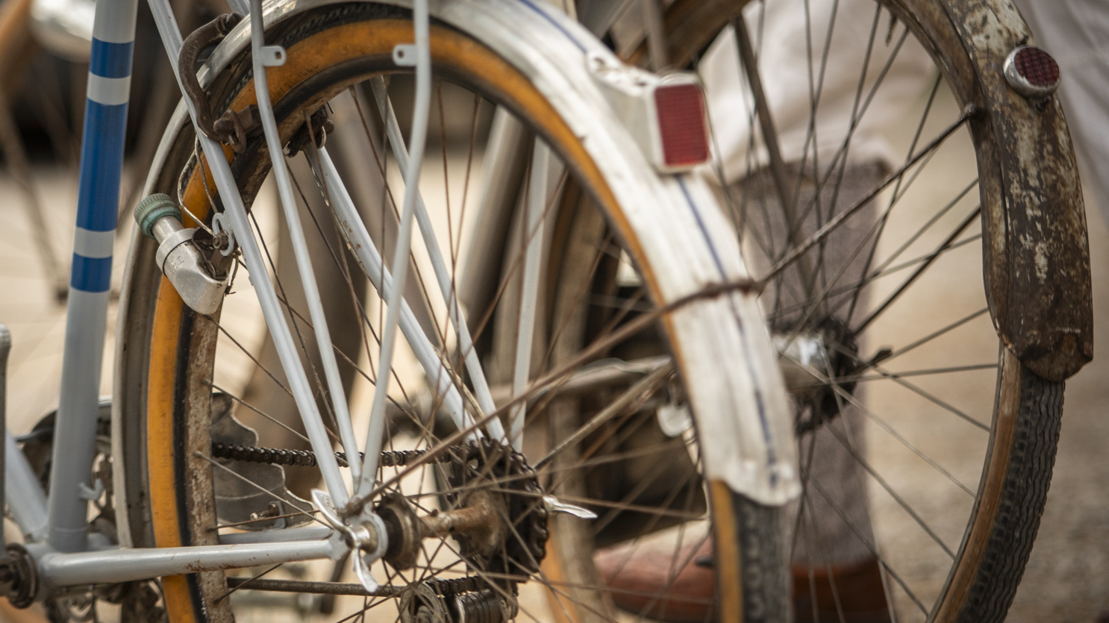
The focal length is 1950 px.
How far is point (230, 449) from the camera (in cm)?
137.8
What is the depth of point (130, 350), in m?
1.36
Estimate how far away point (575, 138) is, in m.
1.08
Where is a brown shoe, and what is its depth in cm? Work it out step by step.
Position in the image: (697, 590)
Endpoints: (598, 572), (888, 608)
Apparent size = √((888 - 598)² + (608 - 572)²) = 292 px
Actual size ≈ 25.8 cm
Depth = focal length · actual size / apparent size = 1950 · 25.8 / 292 = 172.3 cm
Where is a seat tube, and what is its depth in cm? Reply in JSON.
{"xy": [95, 226], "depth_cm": 138.6}
